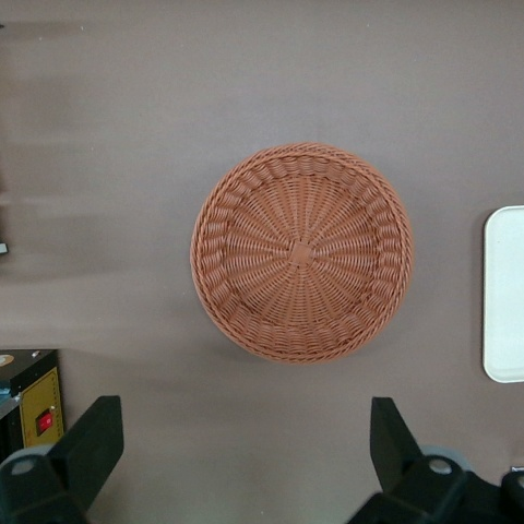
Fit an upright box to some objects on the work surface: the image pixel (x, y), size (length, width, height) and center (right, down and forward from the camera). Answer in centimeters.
round wicker basket: [301, 252], [28.5, 28.4, 5.9], [5.3, -1.0, 58.4] cm

